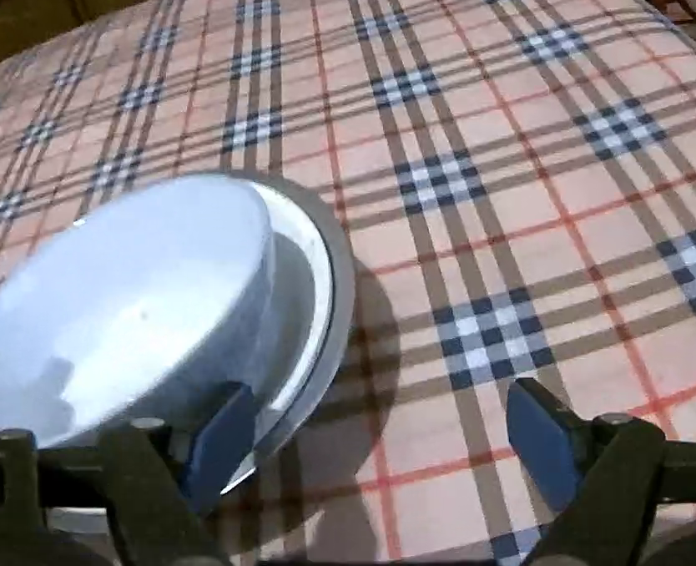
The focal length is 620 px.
I need to know: is the spot at pixel x=338, y=382 over 0.2 metres from the camera? True or false? true
I need to know: is the spot at pixel x=455, y=103 over 0.2 metres from the camera? True or false? true
I need to know: is the spot at pixel x=390, y=366 over 0.2 metres from the camera? True or false? true
